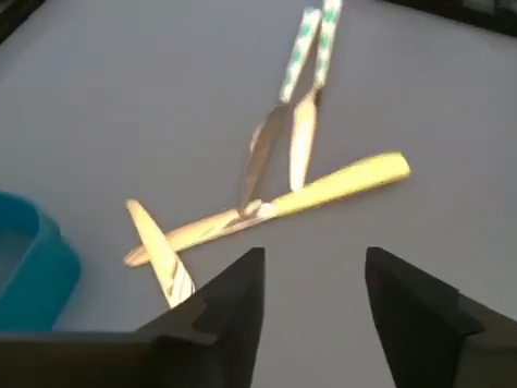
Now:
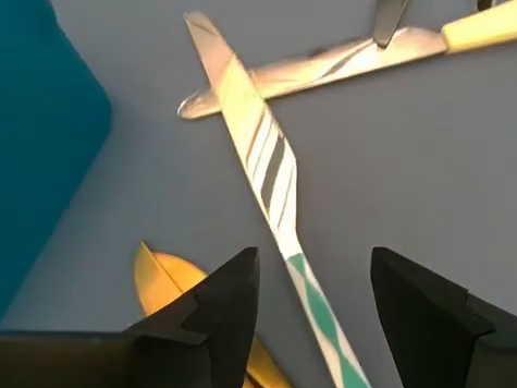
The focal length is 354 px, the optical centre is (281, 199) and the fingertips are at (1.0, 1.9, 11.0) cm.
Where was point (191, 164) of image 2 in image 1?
[131, 295]
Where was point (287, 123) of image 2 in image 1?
[190, 266]
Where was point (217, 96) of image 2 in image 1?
[147, 249]
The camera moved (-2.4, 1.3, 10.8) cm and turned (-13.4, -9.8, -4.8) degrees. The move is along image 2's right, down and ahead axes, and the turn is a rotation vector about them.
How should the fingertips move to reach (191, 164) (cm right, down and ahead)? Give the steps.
Same point in image 1: (131, 295)
Lens distortion: small
With the camera's turn undone = (131, 295) rotated by (13.4, 9.8, 4.8) degrees = (198, 198)
Shift in y = 198 - 164 = 34 px
Pixels from centre = 198 - 199 = -1 px
Depth = (focal length * move down - pixels from centre * move ahead) / shift = (354 * 1.3 - (-1) * 10.8) / 34 = (460.2 - (-10.8)) / 34 = 471 / 34 = 13.9 cm
Right of the camera = (x - centre x) * depth / focal length = (191 - 281) * 13.9 / 354 = -3.5 cm
Down from the camera = (y - centre y) * depth / focal length = (164 - 199) * 13.9 / 354 = -1.4 cm
From the fingertips = (right, down, depth) - fingertips = (-3.5, -1.4, 13.9) - (1.0, 1.9, 11.0) = (-4.5, -3.3, 2.9) cm
Would closing now pinch that exact spot? no
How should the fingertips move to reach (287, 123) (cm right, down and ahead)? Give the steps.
Same point in image 1: (190, 266)
Lens distortion: small
With the camera's turn undone = (190, 266) rotated by (13.4, 9.8, 4.8) degrees = (252, 177)
Shift in y = 177 - 123 = 54 px
Pixels from centre = 177 - 199 = -22 px
Depth = (focal length * move down - pixels from centre * move ahead) / shift = (354 * 1.3 - (-22) * 10.8) / 54 = (460.2 - (-237.6)) / 54 = 697.8 / 54 = 12.9 cm
Right of the camera = (x - centre x) * depth / focal length = (287 - 281) * 12.9 / 354 = 0.2 cm
Down from the camera = (y - centre y) * depth / focal length = (123 - 199) * 12.9 / 354 = -2.8 cm
From the fingertips = (right, down, depth) - fingertips = (0.2, -2.8, 12.9) - (1.0, 1.9, 11.0) = (-0.8, -4.7, 1.9) cm
Would closing now pinch that exact spot? no
